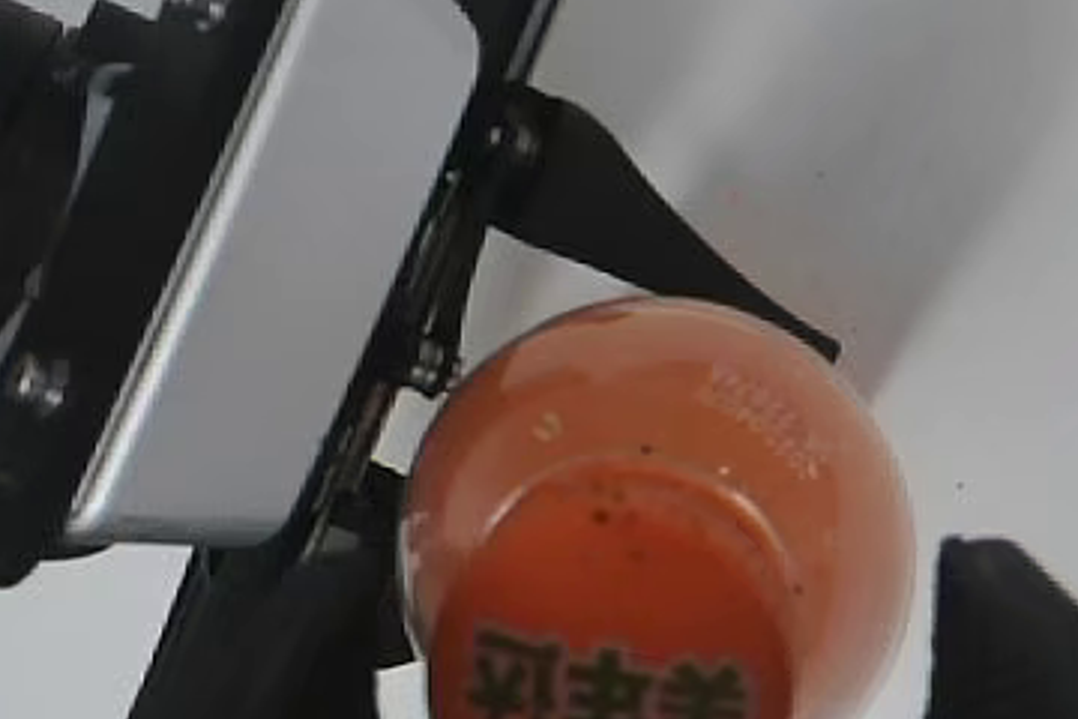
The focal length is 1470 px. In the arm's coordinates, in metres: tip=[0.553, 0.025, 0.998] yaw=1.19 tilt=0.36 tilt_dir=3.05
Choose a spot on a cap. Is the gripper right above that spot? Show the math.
Cap: at (621, 696)
Where the gripper would land: (657, 660)
Gap right in the picture ≈ -0.003 m
Gap up in the picture ≈ -0.001 m
Picture right, in the arm's axes = (cos(yaw), sin(yaw)) = (cos(1.19), sin(1.19)) = (0.372, 0.928)
Picture up, in the arm's axes = (-sin(yaw), cos(yaw)) = (-0.928, 0.372)
Move = gap right × picture right + gap up × picture up = -0.003 × (0.372, 0.928) + (-0.001) × (-0.928, 0.372) = (0.000, -0.003) m
New position = tip + move = (0.553, 0.025) + (0.000, -0.003) = (0.553, 0.022) m
Length of the move = √(0.000² + (-0.003)²) = 0.003 m
Lined up (within 0.02 m)? 0.003 < 0.02, so yes
